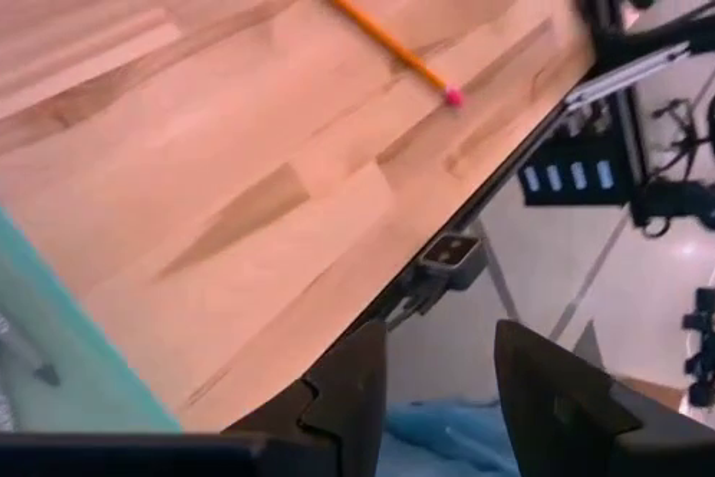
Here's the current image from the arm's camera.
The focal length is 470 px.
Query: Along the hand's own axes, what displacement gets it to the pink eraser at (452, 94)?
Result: Right by 3.2 cm, up by 5.5 cm and forward by 36.1 cm.
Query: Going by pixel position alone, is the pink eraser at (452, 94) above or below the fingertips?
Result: Above.
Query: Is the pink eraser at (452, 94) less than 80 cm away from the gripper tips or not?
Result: Yes.
